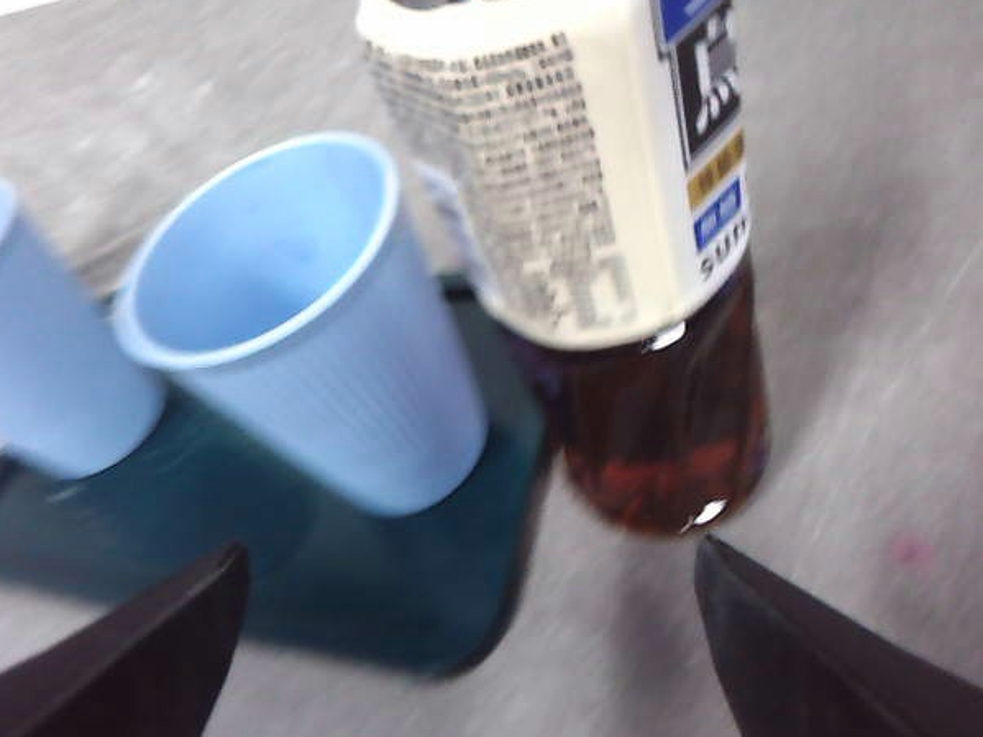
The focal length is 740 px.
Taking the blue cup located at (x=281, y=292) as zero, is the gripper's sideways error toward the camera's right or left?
right
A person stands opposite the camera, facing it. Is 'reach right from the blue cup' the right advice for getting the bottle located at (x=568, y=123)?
no
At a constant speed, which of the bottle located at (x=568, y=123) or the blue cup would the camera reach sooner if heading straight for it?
the bottle
